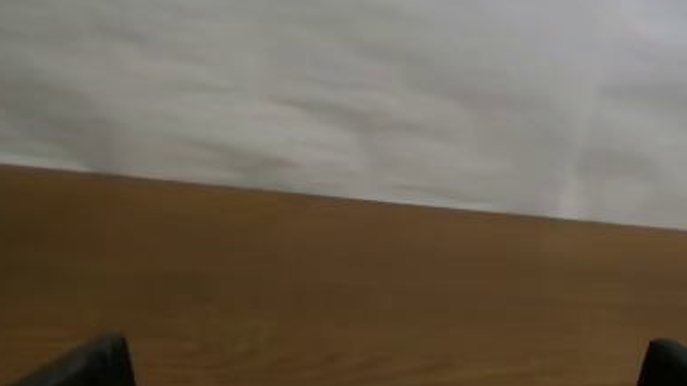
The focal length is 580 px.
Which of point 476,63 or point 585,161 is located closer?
point 476,63

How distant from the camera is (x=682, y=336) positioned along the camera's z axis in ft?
1.65

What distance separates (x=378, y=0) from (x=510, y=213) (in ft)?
0.97

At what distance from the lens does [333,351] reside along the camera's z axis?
1.483 feet

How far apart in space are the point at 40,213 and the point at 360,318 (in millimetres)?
340

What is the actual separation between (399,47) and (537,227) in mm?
261

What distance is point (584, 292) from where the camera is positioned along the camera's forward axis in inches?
21.76

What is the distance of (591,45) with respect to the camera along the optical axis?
593 mm

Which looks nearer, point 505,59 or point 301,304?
point 301,304

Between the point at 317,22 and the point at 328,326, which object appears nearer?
the point at 328,326

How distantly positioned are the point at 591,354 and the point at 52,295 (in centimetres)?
43.9

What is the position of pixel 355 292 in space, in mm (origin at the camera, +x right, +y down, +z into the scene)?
(11, 87, 521)

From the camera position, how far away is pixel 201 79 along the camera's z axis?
2.041ft

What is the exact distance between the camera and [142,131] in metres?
0.65

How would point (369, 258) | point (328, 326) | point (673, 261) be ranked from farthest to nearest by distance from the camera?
point (673, 261)
point (369, 258)
point (328, 326)

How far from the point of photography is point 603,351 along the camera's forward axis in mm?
475

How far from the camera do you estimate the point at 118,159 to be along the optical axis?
0.67m

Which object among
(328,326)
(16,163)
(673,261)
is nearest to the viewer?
(328,326)

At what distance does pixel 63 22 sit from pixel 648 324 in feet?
2.09

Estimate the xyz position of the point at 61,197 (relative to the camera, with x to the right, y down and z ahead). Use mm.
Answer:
(-293, 4, 625)

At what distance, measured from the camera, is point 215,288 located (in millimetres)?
507

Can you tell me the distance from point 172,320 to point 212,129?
0.25m

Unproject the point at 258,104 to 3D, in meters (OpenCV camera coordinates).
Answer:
(-0.091, -0.097, 0.634)
